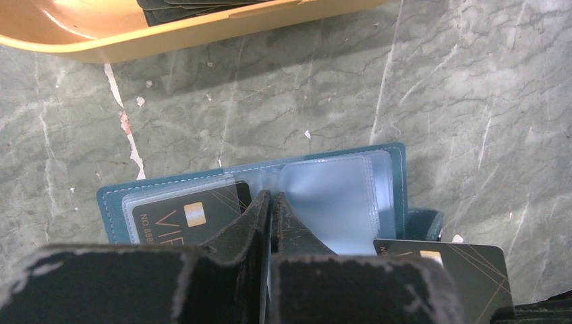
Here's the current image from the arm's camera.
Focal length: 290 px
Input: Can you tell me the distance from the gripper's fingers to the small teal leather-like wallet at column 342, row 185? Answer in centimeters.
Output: 3.5
